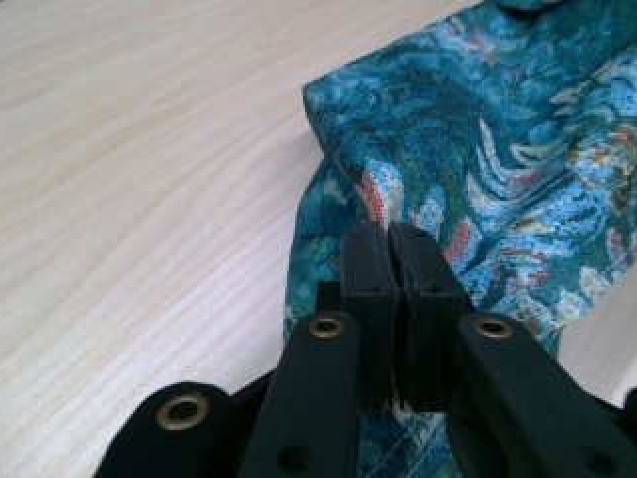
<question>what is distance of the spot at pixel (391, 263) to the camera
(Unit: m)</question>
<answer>Its depth is about 0.089 m.</answer>
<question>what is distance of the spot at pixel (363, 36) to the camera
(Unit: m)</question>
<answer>Its depth is about 0.276 m.</answer>
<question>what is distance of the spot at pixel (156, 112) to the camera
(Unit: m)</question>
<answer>Its depth is about 0.241 m.</answer>
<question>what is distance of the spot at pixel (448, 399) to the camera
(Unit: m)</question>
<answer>Its depth is about 0.077 m.</answer>
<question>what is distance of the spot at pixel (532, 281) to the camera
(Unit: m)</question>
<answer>Its depth is about 0.105 m.</answer>
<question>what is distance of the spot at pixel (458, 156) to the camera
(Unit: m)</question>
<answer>Its depth is about 0.139 m.</answer>
